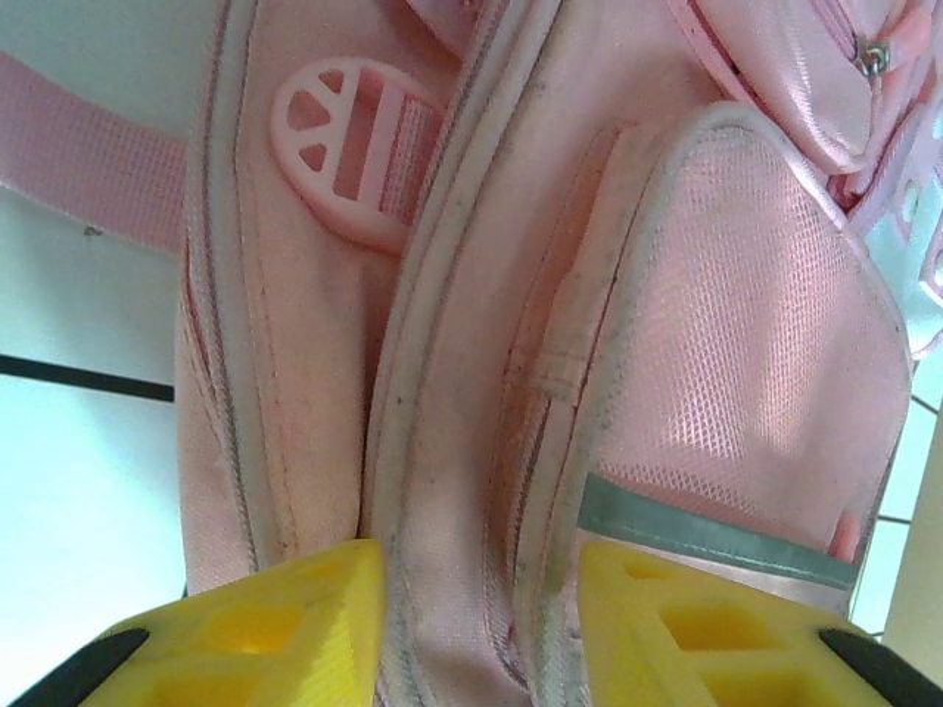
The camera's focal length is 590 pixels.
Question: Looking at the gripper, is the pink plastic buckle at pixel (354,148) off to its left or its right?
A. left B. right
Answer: A. left

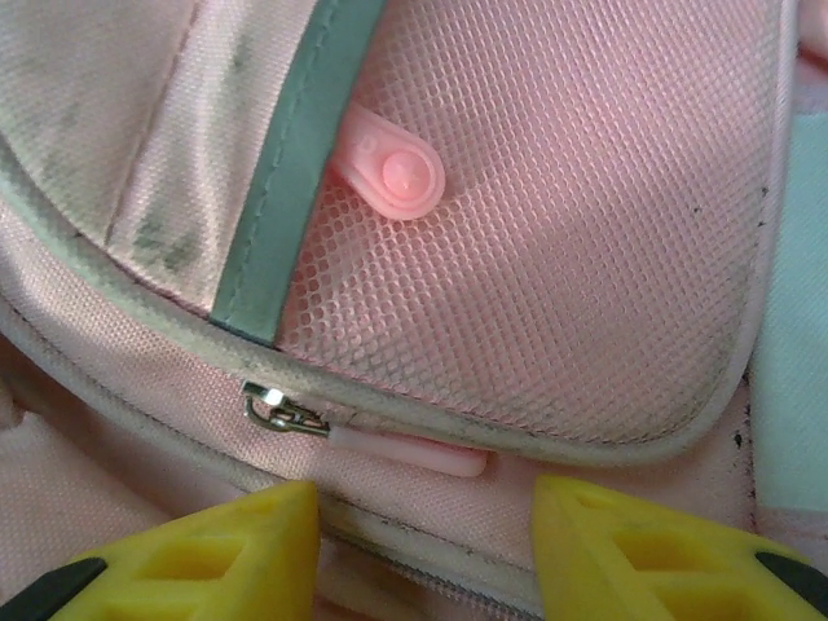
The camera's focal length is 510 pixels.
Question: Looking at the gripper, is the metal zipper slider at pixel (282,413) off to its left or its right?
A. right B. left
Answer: B. left

